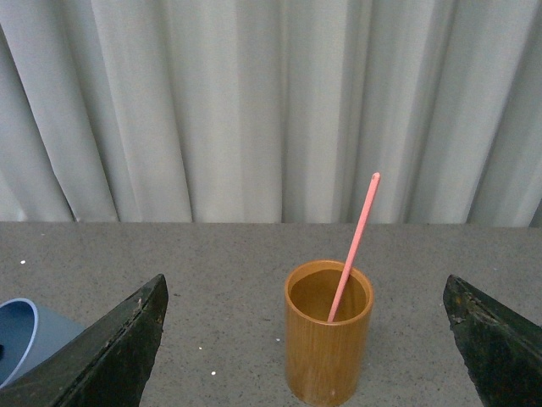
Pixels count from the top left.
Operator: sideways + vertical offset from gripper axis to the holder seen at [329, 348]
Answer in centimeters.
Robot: Shift 4.1 centimeters right and 17.9 centimeters down.
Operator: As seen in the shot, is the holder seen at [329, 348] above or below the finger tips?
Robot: In the shot, the holder seen at [329, 348] is below the finger tips.
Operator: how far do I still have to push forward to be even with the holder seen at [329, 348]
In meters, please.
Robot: Something like 0.114 meters.
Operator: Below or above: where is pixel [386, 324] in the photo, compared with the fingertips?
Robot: Pixel [386, 324] appears below the fingertips in the photo.
